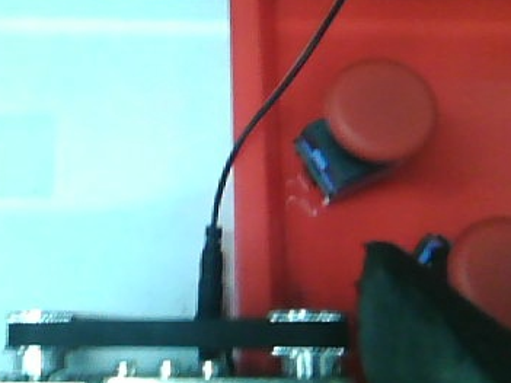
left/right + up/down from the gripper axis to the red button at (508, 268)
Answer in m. 0.104 metres right and 0.056 metres down.
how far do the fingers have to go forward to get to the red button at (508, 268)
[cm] 9.7 centimetres.
